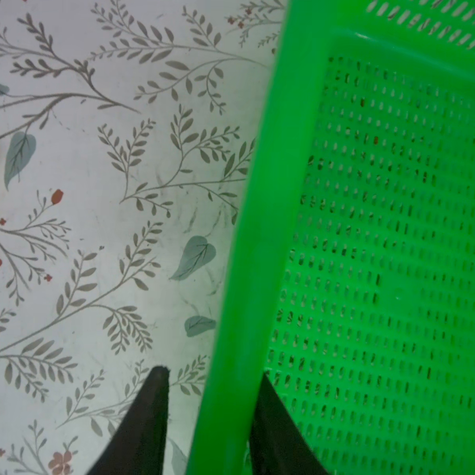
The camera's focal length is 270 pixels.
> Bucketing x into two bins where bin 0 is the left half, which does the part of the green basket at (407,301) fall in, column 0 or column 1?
column 1
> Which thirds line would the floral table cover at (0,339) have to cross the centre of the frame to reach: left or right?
right
